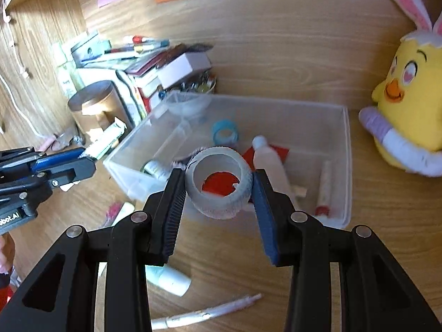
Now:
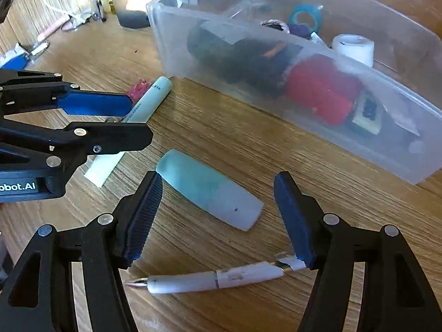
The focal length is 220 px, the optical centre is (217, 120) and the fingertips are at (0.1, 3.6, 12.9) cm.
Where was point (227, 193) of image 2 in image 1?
[166, 274]
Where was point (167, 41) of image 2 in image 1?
[125, 180]
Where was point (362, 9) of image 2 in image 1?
[270, 111]
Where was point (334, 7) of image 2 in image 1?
[250, 113]
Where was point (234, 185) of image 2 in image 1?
[172, 270]
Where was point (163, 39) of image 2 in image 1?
[122, 181]
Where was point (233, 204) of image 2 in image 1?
[171, 280]
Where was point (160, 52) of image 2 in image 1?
[122, 187]
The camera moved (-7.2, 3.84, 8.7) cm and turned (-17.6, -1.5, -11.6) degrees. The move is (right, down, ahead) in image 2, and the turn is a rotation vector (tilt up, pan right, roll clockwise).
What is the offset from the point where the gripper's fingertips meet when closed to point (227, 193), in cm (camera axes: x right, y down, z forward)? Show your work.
In image 1: (166, 274)
Lens distortion: too large to triangulate
Estimated depth ≈ 12.1 cm
Right of the camera = (x - centre x) × depth / focal length = (227 - 217) × 12.1 / 220 = 0.6 cm
Down from the camera = (y - centre y) × depth / focal length = (193 - 120) × 12.1 / 220 = 4.0 cm
From the fingertips = (right, down, depth) - fingertips = (0.6, 4.0, 12.1) - (0.1, 3.6, 12.9) = (0.5, 0.4, -0.8) cm
Between the fingers? yes
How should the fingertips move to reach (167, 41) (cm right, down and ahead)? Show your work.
In image 1: (125, 180)
Lens distortion: too large to triangulate
Estimated depth ≈ 16.8 cm
Right of the camera ≈ -4.1 cm
Down from the camera ≈ -6.4 cm
From the fingertips = (right, down, depth) - fingertips = (-4.1, -6.4, 16.8) - (0.1, 3.6, 12.9) = (-4.2, -10.0, 3.9) cm
Between the fingers? no
